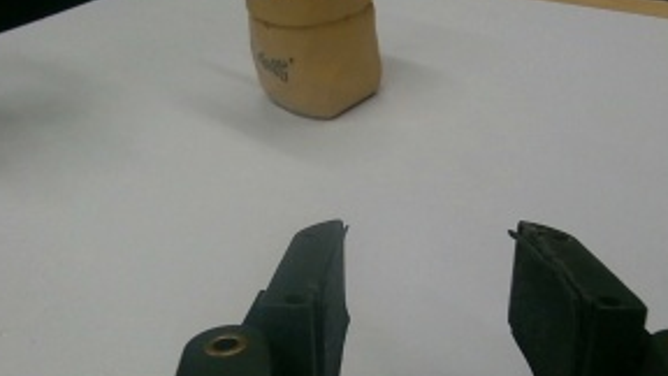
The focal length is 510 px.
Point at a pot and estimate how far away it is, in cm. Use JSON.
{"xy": [316, 45], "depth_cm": 28.0}
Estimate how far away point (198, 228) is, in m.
0.250
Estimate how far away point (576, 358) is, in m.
0.076
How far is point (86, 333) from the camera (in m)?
0.207
